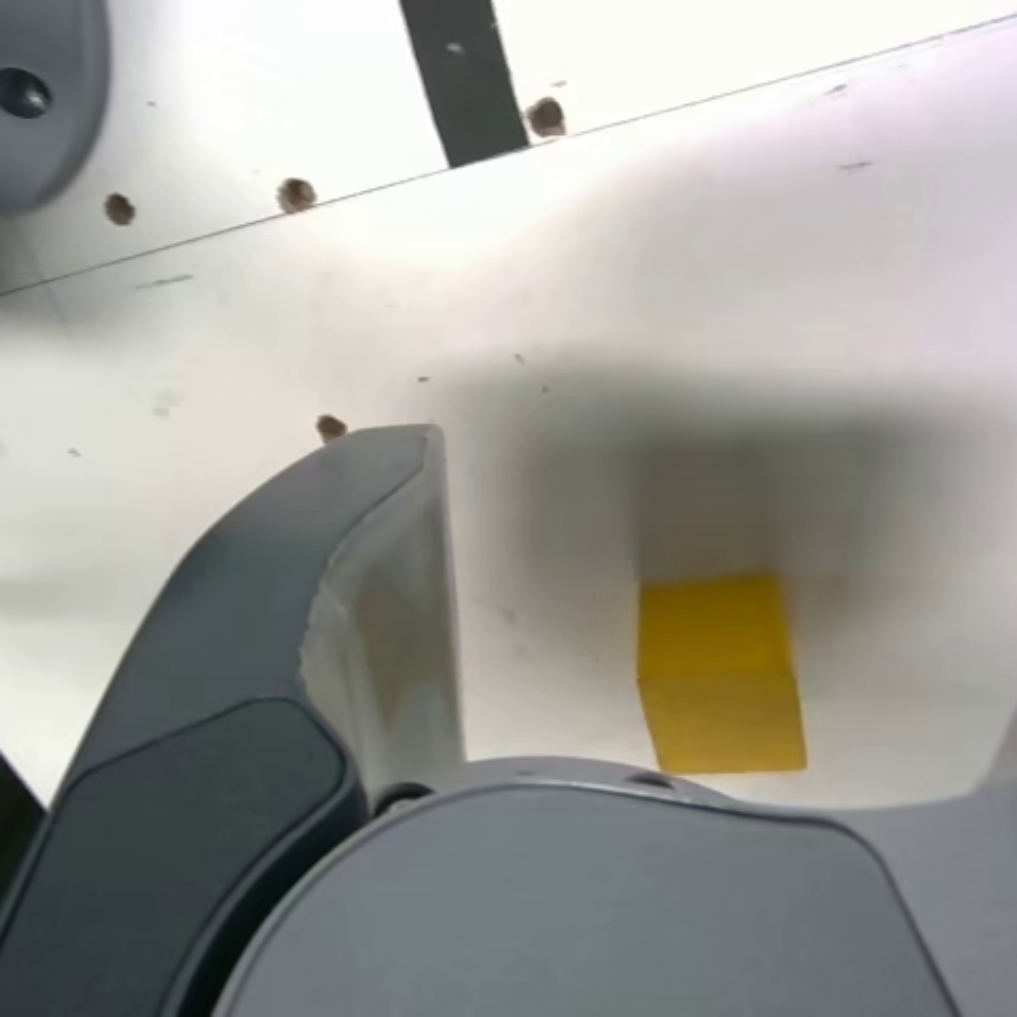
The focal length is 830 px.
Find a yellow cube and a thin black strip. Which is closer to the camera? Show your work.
Yellow cube: pixel (721, 674), depth ~ 21.9 cm
Thin black strip: pixel (462, 75), depth ~ 18.5 cm
Depths: 18.5 < 21.9
Closer: thin black strip
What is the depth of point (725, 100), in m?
0.18
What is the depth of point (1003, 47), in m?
0.16
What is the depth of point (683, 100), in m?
0.18
